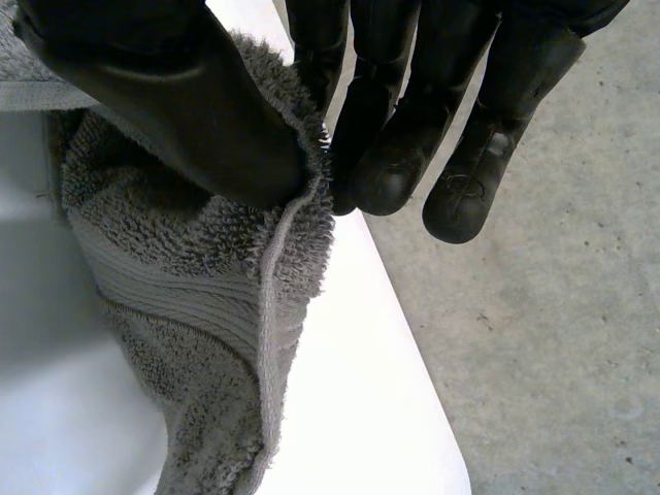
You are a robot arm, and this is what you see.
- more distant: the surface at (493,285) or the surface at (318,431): The surface at (493,285).
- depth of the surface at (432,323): 24.0 inches.
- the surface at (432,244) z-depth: 23.3 inches.
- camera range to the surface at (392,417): 17.9 inches.
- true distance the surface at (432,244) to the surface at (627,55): 12.7 inches.
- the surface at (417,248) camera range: 23.7 inches.
